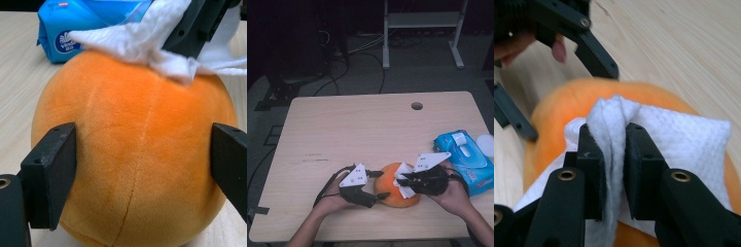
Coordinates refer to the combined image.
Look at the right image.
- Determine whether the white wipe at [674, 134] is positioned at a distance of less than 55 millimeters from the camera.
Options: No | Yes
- No
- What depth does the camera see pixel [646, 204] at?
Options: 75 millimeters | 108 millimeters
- 75 millimeters
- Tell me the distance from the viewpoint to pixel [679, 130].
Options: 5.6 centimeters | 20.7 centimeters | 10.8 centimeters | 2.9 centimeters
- 10.8 centimeters
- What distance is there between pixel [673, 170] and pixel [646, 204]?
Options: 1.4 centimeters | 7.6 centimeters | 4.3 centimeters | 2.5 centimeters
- 1.4 centimeters
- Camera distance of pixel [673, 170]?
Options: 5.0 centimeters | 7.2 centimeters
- 7.2 centimeters
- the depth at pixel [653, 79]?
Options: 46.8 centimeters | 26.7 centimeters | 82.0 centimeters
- 26.7 centimeters
